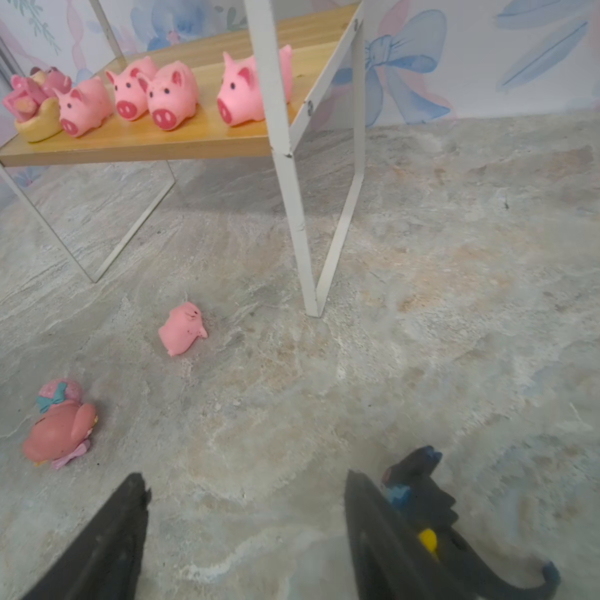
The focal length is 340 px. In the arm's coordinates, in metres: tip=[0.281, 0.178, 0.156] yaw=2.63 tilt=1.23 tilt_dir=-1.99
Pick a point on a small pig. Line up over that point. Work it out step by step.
Small pig: pixel (182, 330)
Going straight down, the gripper lands at: (315, 569)
Gap right in the image ~ -0.096 m
Gap up in the image ~ 0.161 m
Image right, in the arm's axes = (cos(yaw), sin(yaw)) = (cos(2.63), sin(2.63)) = (-0.872, 0.490)
Image up, in the arm's axes = (-sin(yaw), cos(yaw)) = (-0.490, -0.872)
Move = gap right * image right + gap up * image up = -0.096 * (-0.872, 0.490) + 0.161 * (-0.490, -0.872) = (0.005, -0.187) m
New position = tip + move = (0.281, 0.178) + (0.005, -0.187) = (0.286, -0.009) m
Distance to move = sqrt(0.005**2 + (-0.187)**2) = 0.187 m
Lined up to begin with (within 0.02 m)? 0.187 >= 0.02, so no
